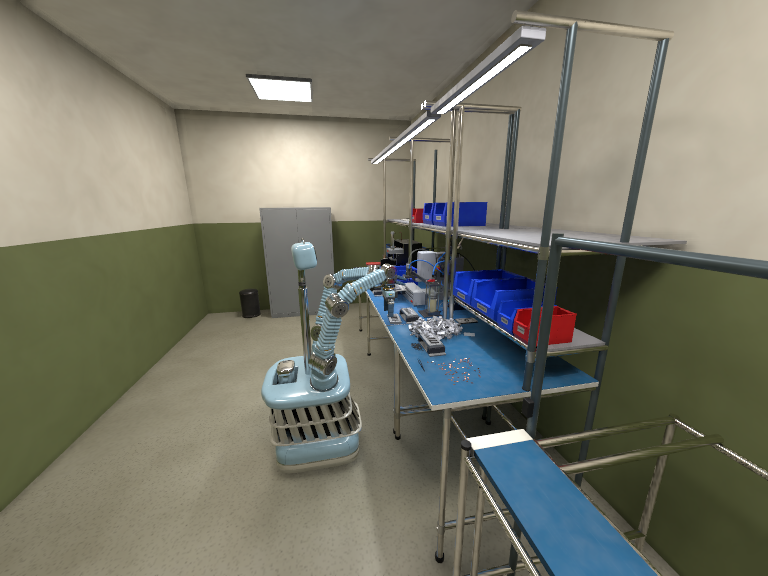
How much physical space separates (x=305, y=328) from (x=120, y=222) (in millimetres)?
2184

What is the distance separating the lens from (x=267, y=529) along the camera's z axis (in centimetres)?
145.7

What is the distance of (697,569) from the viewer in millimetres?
1198

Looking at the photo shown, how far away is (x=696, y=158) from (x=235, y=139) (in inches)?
176.46

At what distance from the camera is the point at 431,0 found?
183.7cm

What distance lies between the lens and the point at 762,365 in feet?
3.229

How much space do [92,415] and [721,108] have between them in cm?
378.6

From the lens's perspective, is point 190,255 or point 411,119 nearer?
point 190,255

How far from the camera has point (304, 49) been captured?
2.393m

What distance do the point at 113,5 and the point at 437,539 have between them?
3.430m

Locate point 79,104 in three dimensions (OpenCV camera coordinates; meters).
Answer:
(-2.256, -1.360, 2.248)

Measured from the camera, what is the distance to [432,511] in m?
1.537

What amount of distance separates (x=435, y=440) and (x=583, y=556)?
4.798 feet

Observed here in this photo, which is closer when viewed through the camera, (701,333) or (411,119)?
(701,333)

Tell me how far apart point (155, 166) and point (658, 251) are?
4.196m

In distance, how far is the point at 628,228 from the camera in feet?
3.569

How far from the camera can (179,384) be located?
2.668 m

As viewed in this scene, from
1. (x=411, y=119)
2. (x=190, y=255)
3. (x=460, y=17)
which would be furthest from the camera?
(x=411, y=119)

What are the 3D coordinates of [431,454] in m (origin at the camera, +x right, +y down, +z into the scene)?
(0.296, 1.038, 1.891)

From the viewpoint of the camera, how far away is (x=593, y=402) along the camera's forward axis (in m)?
1.273

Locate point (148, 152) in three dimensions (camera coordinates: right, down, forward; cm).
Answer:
(-243.8, -140.3, 314.0)

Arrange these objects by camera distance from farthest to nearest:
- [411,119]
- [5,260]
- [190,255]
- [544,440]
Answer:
[411,119] → [190,255] → [5,260] → [544,440]
